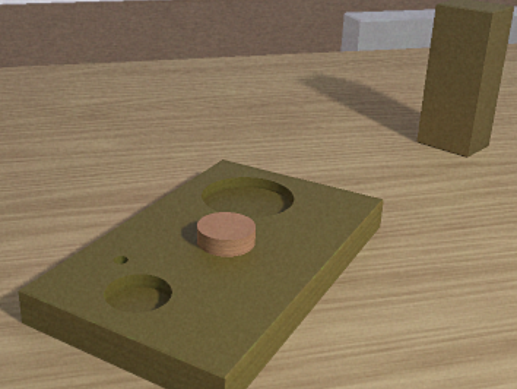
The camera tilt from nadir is 64°.
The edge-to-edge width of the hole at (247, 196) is 1.7 in.
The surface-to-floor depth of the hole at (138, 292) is 0.2 in.
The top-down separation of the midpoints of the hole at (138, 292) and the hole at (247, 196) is 3.6 in.
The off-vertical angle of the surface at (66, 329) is 0°.
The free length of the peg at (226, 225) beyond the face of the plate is 0.3 in.
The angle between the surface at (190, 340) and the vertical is 90°.
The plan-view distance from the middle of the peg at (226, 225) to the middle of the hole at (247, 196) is 1.8 in.
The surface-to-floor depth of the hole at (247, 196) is 0.2 in.
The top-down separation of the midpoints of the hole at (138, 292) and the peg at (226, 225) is 2.0 in.
